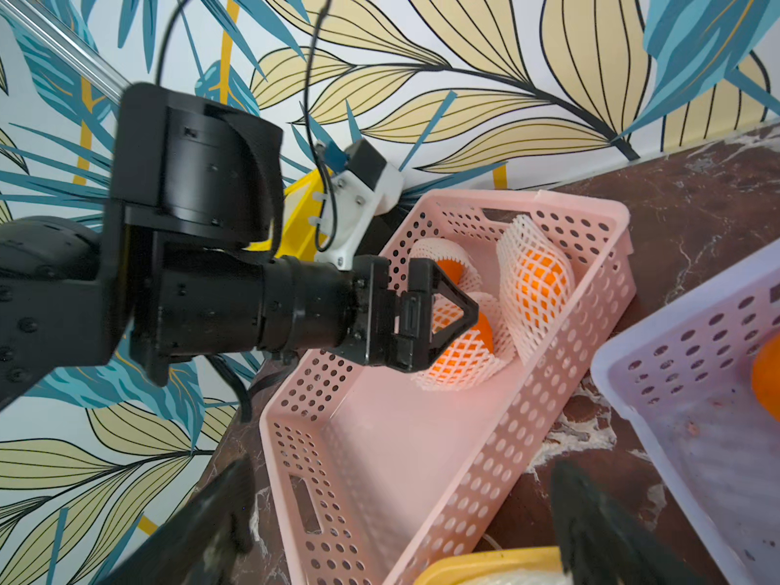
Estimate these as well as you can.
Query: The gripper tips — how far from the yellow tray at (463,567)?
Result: 14.4 cm
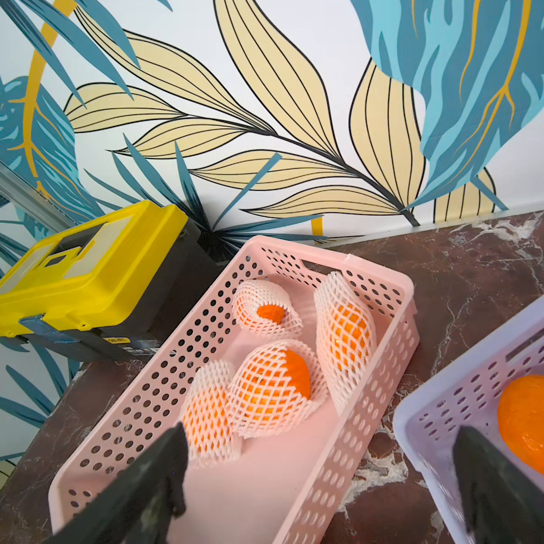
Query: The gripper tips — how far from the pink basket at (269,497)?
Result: 25.4 cm
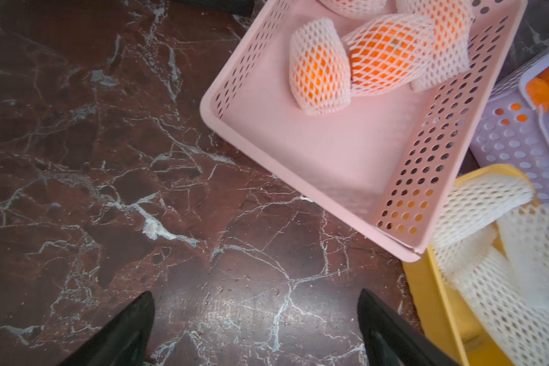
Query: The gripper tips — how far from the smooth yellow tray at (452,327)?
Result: 26.6 cm
